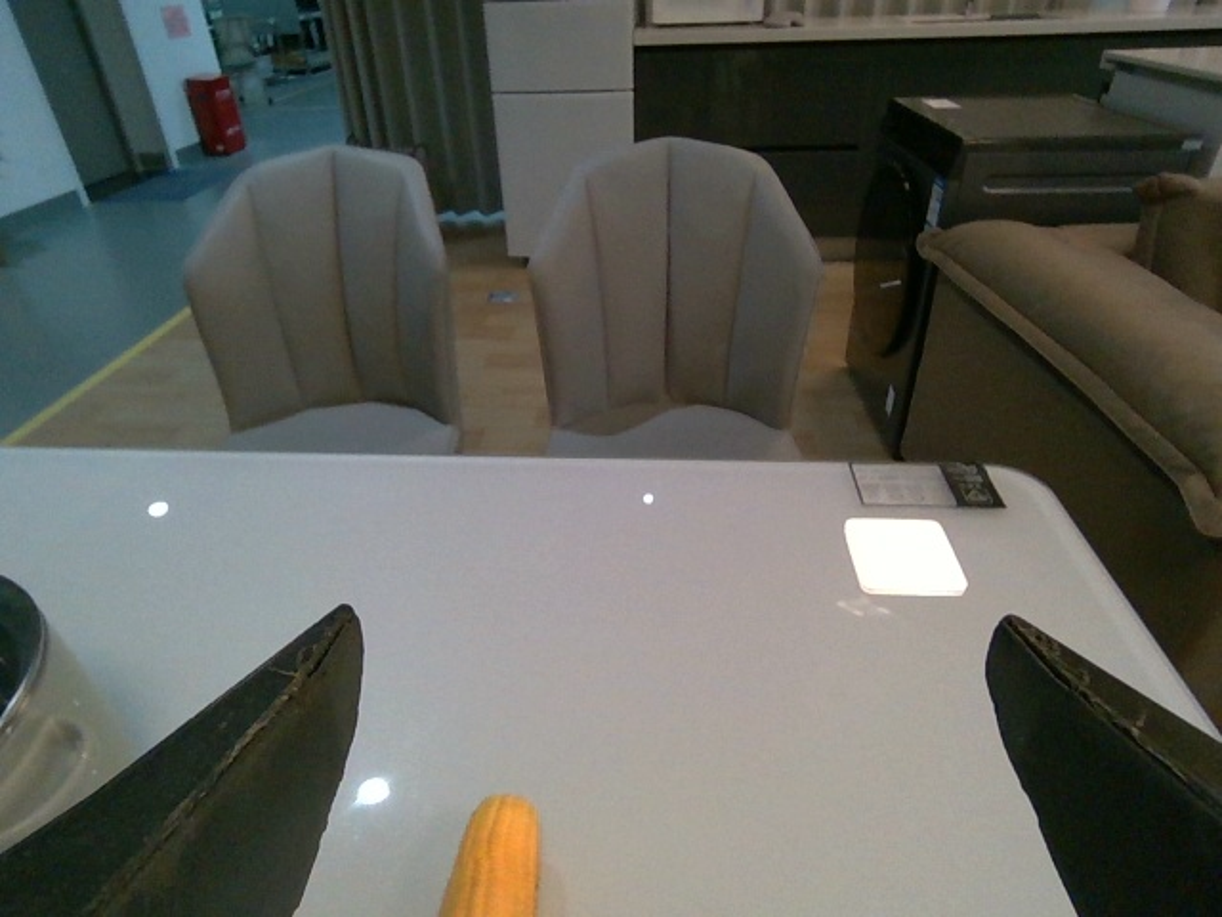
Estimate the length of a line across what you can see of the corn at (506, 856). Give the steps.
Physical size ≈ 4.0 cm
Edge pixels: (457, 855), (537, 858)
Apparent size = √((537 − 457)² + (858 − 855)²) = 80 px
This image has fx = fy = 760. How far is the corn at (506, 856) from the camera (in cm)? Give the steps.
Distance from the camera = focal length × physical size ÷ apparent size = 760 × 4.0 ÷ 80 = 38.0 cm
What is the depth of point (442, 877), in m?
0.409
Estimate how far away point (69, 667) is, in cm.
39.9
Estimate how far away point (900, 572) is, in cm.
64.4
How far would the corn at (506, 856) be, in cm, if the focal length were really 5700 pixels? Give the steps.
Distance from the camera = focal length × physical size ÷ apparent size = 5700 × 4.0 ÷ 80 = 285.0 cm
